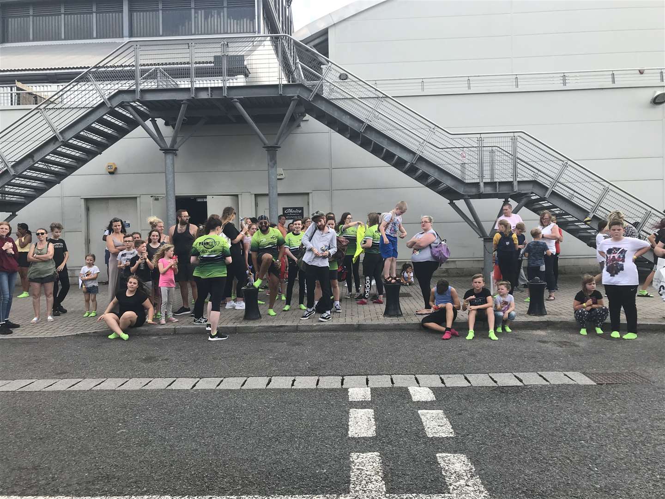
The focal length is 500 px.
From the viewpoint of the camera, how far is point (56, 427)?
4137mm

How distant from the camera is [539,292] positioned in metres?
8.13

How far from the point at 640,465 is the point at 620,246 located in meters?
4.55

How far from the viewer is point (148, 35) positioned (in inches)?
778

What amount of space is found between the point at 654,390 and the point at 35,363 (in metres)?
7.00

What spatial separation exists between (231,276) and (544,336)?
542 centimetres

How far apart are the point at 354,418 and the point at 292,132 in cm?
1100

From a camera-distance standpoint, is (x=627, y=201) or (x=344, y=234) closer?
(x=344, y=234)

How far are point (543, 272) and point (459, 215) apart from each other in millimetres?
4071

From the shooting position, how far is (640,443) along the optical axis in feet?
11.8

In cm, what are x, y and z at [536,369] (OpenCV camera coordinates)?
(226, 134, 553)

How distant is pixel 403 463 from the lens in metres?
3.36

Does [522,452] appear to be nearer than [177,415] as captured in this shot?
Yes

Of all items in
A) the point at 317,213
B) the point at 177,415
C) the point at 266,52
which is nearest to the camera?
the point at 177,415

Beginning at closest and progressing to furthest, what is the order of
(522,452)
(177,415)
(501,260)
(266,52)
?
(522,452) → (177,415) → (501,260) → (266,52)

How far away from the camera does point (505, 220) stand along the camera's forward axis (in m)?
10.1

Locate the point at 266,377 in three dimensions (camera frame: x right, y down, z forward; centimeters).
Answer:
(-72, 140, 547)

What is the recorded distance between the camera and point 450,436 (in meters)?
3.77

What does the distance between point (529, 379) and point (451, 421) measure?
1533 millimetres

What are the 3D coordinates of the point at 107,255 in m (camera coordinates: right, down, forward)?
(-4.48, 0.12, 9.92)

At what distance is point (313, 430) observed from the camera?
13.0ft

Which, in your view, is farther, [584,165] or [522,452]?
[584,165]

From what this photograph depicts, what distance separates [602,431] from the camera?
3812mm
